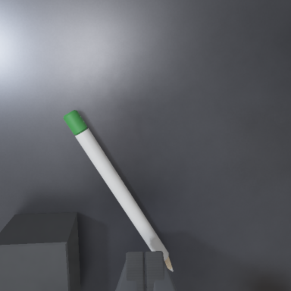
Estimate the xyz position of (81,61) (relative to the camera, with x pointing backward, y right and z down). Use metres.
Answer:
(-0.125, -0.035, -0.046)

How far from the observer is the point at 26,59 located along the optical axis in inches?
4.78

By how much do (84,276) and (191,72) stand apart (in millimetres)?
150

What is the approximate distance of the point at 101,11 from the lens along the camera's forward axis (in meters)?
0.120

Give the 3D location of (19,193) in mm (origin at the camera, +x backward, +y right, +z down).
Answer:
(-138, -76, 29)

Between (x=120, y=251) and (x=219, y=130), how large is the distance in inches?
4.06

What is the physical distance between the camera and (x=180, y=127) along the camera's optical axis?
0.140 metres

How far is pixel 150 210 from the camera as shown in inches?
5.92

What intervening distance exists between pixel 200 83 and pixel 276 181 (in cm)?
8.5

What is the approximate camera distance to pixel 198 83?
135mm

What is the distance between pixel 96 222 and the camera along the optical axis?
0.485ft

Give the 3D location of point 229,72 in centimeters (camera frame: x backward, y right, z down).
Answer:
(-13.6, 4.9, -4.3)

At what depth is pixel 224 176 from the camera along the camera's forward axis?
5.94 inches

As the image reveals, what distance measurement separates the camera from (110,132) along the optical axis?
0.445 ft

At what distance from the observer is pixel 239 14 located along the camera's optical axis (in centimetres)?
12.9

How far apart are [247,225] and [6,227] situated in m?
0.153

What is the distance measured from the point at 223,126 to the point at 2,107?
0.128 m
